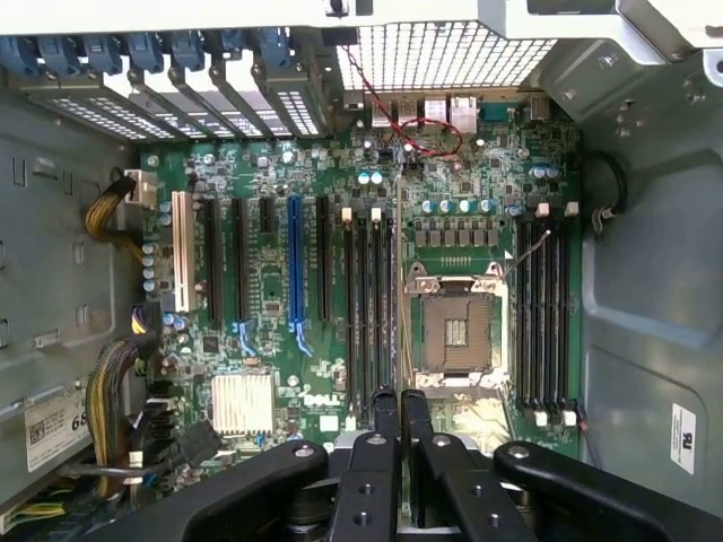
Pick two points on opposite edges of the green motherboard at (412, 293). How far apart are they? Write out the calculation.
Actual span ≈ 30.8 cm
Edges: (162, 313), (578, 281)
Span in the image = √((578 − 162)² + (313 − 281)²) = 417 px
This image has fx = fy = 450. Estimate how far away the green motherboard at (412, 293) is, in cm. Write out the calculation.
Depth = focal length × actual span ÷ span in the image = 450 × 30.8 ÷ 417 = 33.2 cm
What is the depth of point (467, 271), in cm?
32.5
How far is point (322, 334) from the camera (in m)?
0.331
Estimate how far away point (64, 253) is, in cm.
25.9
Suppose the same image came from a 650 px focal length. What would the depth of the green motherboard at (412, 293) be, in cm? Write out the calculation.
Depth = focal length × actual span ÷ span in the image = 650 × 30.8 ÷ 417 = 48.0 cm
